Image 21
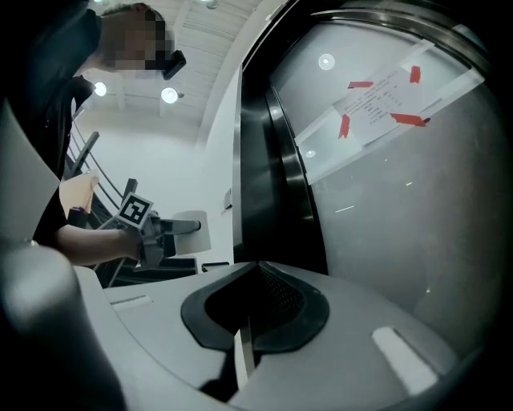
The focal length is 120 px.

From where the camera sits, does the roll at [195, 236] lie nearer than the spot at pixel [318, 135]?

Yes

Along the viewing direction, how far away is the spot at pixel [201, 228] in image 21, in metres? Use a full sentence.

The distance between the camera and the spot at pixel [201, 228] in image 21 comes out to 0.264 m.

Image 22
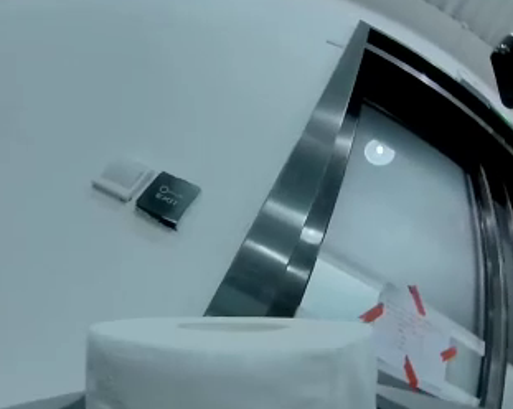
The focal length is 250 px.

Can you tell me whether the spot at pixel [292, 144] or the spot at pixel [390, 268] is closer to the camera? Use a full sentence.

Of the spot at pixel [292, 144] and the spot at pixel [390, 268], the shallower in depth is the spot at pixel [292, 144].

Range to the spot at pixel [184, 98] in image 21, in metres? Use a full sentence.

The distance between the camera and the spot at pixel [184, 98] in image 21 comes out to 3.255 m.

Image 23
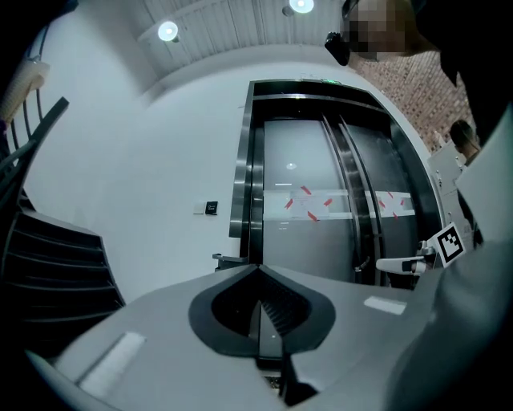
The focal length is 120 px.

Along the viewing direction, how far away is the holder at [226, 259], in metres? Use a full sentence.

The holder at [226, 259] is at a depth of 0.548 m.

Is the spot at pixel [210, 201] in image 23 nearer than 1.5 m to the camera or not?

Yes

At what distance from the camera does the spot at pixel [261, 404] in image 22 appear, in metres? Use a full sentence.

The spot at pixel [261, 404] in image 22 sits 0.051 m from the camera.

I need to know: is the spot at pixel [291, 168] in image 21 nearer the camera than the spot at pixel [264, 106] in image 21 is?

Yes

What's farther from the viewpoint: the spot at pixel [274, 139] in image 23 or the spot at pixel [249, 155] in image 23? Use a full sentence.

Of the spot at pixel [274, 139] in image 23 and the spot at pixel [249, 155] in image 23, the one farther from the camera is the spot at pixel [274, 139] in image 23.

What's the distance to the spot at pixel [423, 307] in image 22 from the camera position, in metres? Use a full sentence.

Looking through the camera, the spot at pixel [423, 307] in image 22 is about 0.635 m away.

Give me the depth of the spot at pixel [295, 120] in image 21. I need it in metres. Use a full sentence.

The spot at pixel [295, 120] in image 21 appears at a camera distance of 0.508 m.

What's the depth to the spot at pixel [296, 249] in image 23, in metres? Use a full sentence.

Along the camera's viewing axis, the spot at pixel [296, 249] in image 23 is 0.805 m out.

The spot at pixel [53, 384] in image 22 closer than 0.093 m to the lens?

No

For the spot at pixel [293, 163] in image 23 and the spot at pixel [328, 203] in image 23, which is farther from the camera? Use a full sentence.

Of the spot at pixel [293, 163] in image 23 and the spot at pixel [328, 203] in image 23, the one farther from the camera is the spot at pixel [293, 163] in image 23.

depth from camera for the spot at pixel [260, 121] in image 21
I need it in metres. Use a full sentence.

From the lens, the spot at pixel [260, 121] in image 21 is about 0.590 m away.

